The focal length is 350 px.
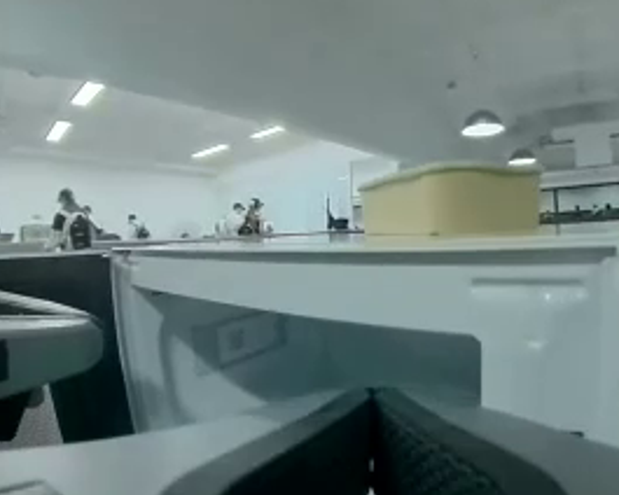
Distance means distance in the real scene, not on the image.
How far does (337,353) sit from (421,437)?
427 millimetres

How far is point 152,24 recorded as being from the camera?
2.50 meters

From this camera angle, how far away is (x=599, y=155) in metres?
4.13

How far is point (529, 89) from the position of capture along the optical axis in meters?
3.96

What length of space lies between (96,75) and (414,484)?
126.20 inches

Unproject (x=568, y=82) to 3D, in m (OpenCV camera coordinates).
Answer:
(3.377, -2.190, 3.590)

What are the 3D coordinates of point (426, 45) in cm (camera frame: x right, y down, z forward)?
(124.9, -227.7, 343.9)

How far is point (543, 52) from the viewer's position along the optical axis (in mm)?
3195

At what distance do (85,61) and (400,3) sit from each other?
9.229 feet

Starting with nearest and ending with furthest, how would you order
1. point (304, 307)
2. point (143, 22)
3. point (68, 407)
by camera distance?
point (304, 307), point (68, 407), point (143, 22)

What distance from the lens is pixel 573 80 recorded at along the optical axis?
3.52m

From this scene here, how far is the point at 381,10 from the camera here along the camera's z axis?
301.7 centimetres

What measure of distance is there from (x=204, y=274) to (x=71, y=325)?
0.08 m

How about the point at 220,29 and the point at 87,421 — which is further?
the point at 220,29

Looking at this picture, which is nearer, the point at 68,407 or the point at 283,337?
the point at 68,407

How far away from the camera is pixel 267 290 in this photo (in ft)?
0.57

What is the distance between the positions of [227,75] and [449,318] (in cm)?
353.0

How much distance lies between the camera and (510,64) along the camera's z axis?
138.58 inches

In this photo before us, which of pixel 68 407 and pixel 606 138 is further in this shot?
pixel 606 138

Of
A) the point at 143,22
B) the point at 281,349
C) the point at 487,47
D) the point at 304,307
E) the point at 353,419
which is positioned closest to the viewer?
the point at 353,419

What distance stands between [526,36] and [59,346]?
14.574 feet

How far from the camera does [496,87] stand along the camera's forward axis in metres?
4.03

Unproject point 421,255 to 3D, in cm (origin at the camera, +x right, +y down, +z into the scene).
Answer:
(3.9, 0.3, 11.9)
